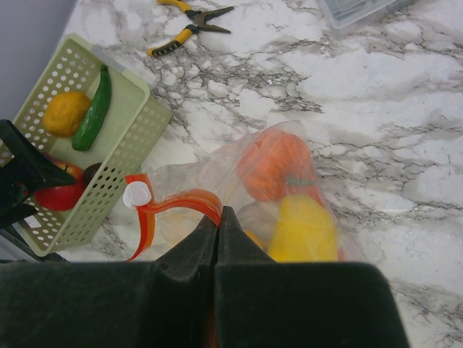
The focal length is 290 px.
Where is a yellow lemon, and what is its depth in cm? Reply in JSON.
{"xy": [66, 109], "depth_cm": 46.7}
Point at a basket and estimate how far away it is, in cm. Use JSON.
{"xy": [135, 121], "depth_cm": 39.3}
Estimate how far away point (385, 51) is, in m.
0.375
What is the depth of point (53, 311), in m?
0.030
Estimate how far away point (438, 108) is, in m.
0.346
